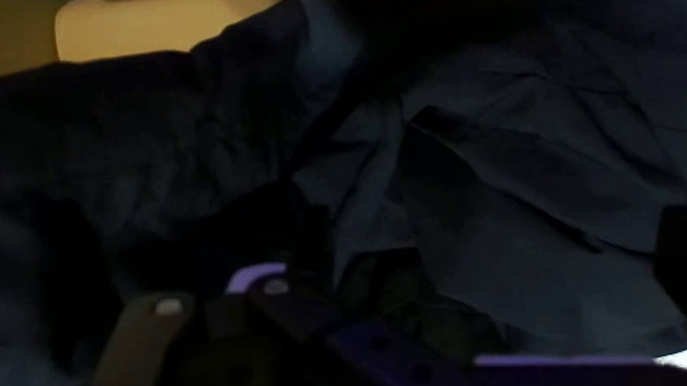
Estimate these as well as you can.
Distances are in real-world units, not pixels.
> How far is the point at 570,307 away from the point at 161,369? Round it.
approximately 27 cm
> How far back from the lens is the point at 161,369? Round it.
approximately 9 cm
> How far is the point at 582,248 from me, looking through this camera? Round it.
approximately 31 cm
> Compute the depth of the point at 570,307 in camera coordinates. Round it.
approximately 32 cm
